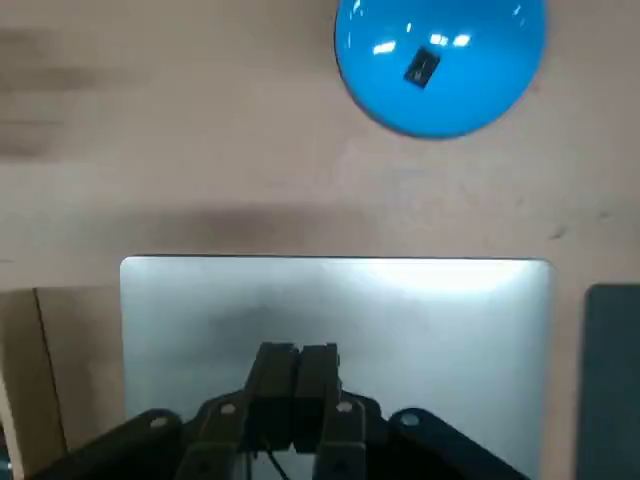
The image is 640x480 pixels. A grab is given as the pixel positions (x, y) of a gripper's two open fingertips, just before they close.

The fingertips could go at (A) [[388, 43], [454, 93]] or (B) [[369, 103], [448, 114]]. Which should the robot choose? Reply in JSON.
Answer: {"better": "A", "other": "slips"}

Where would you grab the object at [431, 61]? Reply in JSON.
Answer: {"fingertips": [[391, 62], [439, 93]]}

